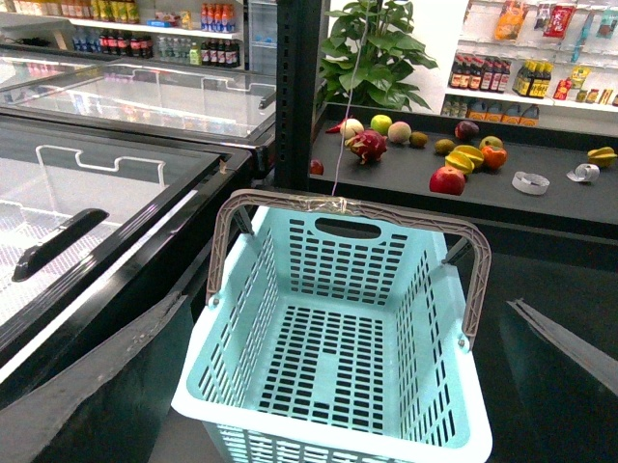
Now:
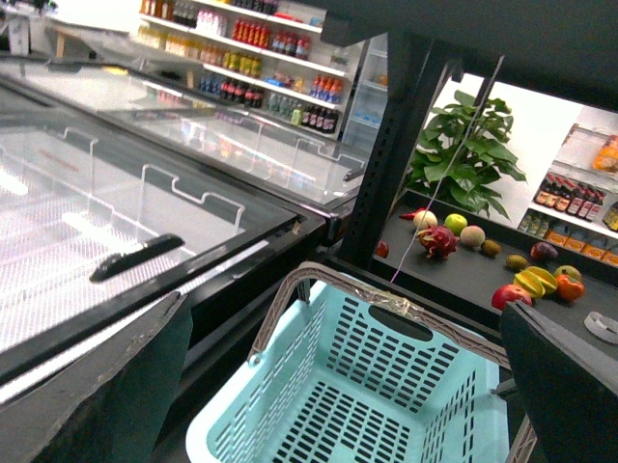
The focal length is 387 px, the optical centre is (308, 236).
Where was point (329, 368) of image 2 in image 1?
[295, 291]
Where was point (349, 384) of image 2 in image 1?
[317, 300]
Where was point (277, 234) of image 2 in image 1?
[205, 180]
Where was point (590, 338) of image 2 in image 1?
[519, 195]
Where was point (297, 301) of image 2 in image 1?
[241, 235]
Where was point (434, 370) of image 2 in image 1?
[390, 262]
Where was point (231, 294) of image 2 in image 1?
[174, 250]
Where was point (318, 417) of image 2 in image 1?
[296, 337]
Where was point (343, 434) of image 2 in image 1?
[323, 344]
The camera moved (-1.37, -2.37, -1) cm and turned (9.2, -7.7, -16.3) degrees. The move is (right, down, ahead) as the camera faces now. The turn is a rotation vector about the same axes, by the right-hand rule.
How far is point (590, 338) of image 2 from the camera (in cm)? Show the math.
Match in image 1: (519, 195)
Lens distortion: small
Without the rotation = (519, 195) rotated by (-9.2, 7.7, 16.3) degrees = (588, 330)
Disparity in y = 330 − 338 = -8 px, too small to triangulate
Estimated depth ≈ 107.3 cm
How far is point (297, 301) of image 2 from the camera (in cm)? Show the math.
Match in image 1: (241, 235)
Lens distortion: small
Without the rotation = (241, 235) rotated by (-9.2, 7.7, 16.3) degrees = (287, 285)
Disparity in y = 285 − 301 = -16 px
Pixels from centre = 285 − 236 = 49 px
Depth = (focal length × move down − pixels from centre × move ahead) / disparity = (387 × (-2.37) − 49 × (-1)) / (-16) = (-917.19 − (-49)) / (-16) = -868.19 / (-16) = 54.3 cm
